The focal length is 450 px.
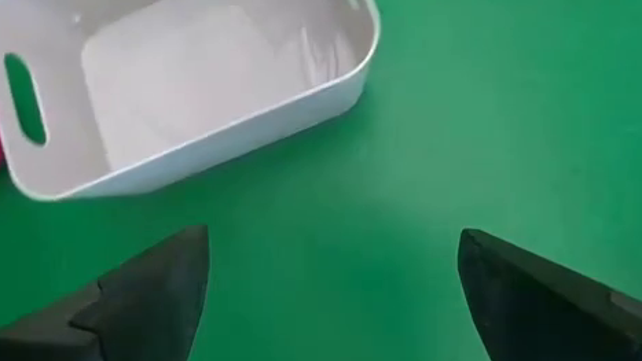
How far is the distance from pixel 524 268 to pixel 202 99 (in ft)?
0.80

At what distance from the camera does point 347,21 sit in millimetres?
266

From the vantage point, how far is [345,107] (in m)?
0.26

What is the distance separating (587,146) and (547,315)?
0.712ft

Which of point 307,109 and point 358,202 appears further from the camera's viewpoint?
point 358,202

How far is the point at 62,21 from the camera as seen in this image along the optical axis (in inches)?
10.86

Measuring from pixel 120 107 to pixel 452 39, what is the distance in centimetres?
22.1

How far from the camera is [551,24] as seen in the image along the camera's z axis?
0.882 ft

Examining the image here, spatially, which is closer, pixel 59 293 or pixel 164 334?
pixel 164 334

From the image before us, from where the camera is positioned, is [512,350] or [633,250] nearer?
[512,350]

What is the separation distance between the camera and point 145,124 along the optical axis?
0.957 ft

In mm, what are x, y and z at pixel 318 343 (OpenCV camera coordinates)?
(-2, 96, 265)

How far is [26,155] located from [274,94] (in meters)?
0.14

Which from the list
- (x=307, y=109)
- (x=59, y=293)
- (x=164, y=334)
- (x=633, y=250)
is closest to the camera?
(x=164, y=334)

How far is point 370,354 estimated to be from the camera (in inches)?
10.28

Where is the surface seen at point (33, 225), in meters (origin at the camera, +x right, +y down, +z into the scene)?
(-0.199, 0.031, 0.297)

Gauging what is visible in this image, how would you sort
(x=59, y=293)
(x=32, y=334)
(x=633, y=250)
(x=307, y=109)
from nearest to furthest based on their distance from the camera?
(x=32, y=334) < (x=307, y=109) < (x=633, y=250) < (x=59, y=293)

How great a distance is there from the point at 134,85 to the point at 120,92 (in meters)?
0.01

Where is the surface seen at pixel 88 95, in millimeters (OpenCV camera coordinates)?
(-160, -59, 296)

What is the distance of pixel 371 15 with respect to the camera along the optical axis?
0.20 m

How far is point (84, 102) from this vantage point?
0.946 ft

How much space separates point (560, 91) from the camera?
10.39 inches

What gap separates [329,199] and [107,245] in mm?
150
